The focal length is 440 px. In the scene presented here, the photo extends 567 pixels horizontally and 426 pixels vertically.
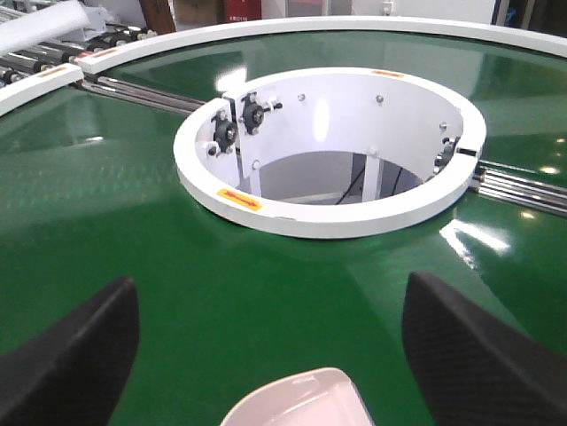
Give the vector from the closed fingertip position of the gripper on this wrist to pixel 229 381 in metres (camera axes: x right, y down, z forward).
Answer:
(-0.047, 0.171, 0.352)

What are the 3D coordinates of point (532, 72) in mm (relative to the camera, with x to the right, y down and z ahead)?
(676, -317, 1149)

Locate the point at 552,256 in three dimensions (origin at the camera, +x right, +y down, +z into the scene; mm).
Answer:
(379, 85, 597)

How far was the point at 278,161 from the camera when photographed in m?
1.207

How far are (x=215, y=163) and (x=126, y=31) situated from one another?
1113 mm

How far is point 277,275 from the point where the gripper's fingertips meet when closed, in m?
0.478

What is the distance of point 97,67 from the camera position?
1.277 m

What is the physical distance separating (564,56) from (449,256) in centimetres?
96.1

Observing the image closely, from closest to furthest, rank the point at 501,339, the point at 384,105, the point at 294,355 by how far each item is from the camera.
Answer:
the point at 501,339
the point at 294,355
the point at 384,105

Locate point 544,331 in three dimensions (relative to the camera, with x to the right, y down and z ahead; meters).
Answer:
(0.311, 0.157, 0.504)

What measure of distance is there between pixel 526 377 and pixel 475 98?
107.8 centimetres

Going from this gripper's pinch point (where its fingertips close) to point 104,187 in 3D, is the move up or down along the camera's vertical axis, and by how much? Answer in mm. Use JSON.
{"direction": "up", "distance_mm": 41}

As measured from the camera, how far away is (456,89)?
1.088 m

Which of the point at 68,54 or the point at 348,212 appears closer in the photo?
the point at 348,212

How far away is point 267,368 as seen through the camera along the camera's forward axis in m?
0.482

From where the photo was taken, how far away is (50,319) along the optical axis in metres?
0.549

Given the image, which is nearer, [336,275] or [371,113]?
[336,275]

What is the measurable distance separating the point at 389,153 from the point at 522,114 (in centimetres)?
30.8

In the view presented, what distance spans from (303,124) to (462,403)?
1097 millimetres

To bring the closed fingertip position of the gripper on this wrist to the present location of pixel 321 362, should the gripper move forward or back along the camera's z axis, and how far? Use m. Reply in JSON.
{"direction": "forward", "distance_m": 0.363}

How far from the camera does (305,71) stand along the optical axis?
112.2 centimetres

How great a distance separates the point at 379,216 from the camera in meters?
0.626

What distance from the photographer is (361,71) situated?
43.46 inches

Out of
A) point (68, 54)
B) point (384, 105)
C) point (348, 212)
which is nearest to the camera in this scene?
point (348, 212)

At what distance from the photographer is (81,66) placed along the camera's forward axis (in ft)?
4.164

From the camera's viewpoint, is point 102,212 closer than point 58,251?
No

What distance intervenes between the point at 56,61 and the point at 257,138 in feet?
2.535
